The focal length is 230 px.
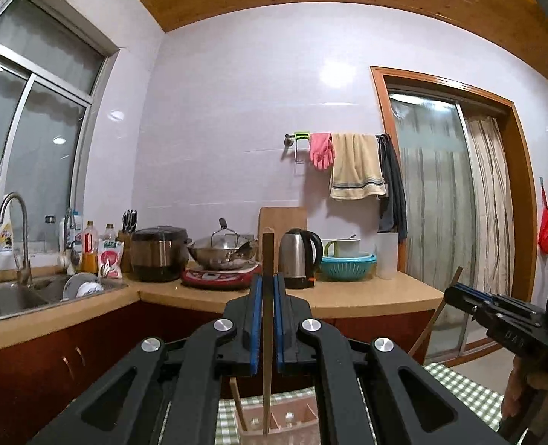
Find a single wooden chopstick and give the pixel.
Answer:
(267, 319)

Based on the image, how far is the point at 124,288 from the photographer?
756 mm

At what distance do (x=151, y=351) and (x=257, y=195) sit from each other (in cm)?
123.9

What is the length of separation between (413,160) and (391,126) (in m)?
0.394

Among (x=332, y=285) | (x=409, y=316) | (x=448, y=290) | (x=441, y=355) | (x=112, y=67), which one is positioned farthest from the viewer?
(x=441, y=355)

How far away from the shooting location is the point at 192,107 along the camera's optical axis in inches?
54.18

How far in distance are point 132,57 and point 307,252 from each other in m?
1.855

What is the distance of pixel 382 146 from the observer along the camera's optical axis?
111.9 centimetres

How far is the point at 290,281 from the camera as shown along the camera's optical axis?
0.875 meters

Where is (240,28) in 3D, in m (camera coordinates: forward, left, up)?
(1.363, 0.253, 1.552)

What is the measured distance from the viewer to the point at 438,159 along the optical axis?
1.349 meters

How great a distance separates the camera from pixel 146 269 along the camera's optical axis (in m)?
0.870

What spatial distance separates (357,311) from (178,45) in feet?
7.375

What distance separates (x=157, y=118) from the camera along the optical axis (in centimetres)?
142.0

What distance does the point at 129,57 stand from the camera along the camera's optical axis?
115.3 cm

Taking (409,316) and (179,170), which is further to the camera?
(179,170)

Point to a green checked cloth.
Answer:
(468, 386)

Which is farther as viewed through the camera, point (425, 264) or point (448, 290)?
point (425, 264)

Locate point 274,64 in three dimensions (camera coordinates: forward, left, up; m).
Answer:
(1.301, -0.012, 1.058)
